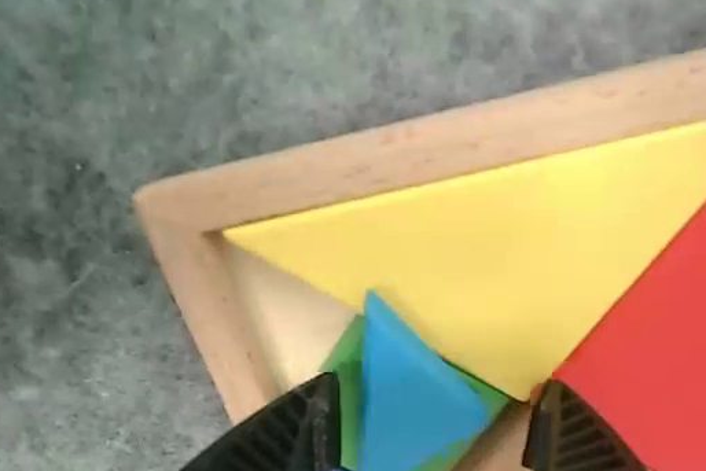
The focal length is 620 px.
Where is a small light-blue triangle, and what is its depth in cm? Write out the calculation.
Position in the image: (401, 398)
Edges: (364, 396), (480, 402)
Apparent span = √((480 − 364)² + (402 − 396)²) = 116 px
True span ≈ 2.2 cm
Depth = focal length × true span ÷ apparent span = 620 × 2.2 ÷ 116 = 11.8 cm
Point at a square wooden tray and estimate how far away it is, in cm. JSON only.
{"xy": [350, 170], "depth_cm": 10.8}
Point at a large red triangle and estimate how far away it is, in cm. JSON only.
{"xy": [684, 323], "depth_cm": 11.9}
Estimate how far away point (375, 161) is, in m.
0.107
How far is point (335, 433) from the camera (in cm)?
11.8
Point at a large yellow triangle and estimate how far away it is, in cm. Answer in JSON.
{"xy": [514, 260], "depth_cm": 11.4}
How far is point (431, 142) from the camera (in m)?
0.106
